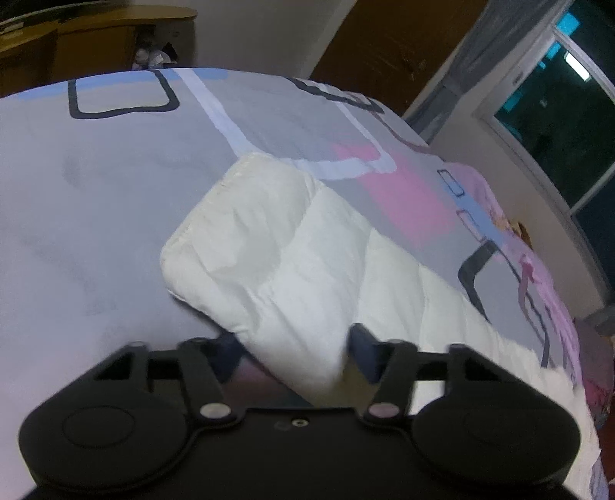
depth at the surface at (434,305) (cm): 21.2
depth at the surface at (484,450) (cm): 4.0
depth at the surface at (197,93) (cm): 24.2
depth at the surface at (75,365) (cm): 9.3
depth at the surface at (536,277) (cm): 56.7
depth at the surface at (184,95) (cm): 23.1
